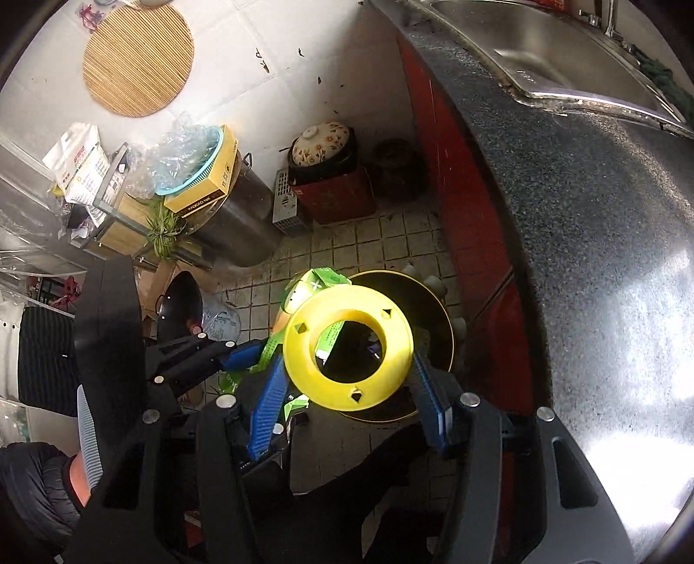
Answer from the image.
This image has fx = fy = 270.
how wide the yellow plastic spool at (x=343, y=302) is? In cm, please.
Roughly 5.7 cm.
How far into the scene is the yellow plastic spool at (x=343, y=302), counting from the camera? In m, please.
Roughly 0.119 m.
